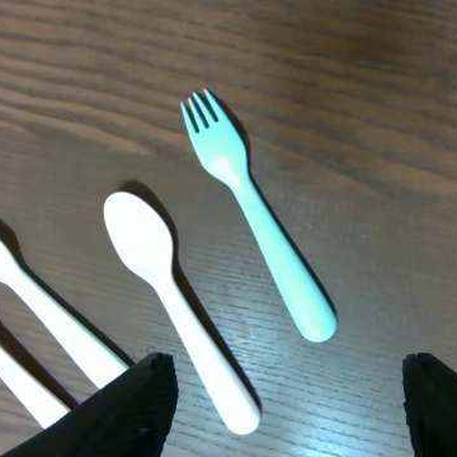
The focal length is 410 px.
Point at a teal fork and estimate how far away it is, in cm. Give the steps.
Pixel: (218, 145)
Endpoints: (191, 94), (321, 340)
Apparent span = √((321 - 191)² + (340 - 94)²) = 278 px
Real span ≈ 15.9 cm
Depth = focal length · real span / apparent span = 410 · 15.9 / 278 = 23.4 cm
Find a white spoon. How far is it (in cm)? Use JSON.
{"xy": [136, 226], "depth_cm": 23.6}
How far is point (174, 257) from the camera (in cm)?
24.5
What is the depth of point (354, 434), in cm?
24.8
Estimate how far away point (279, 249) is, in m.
0.24
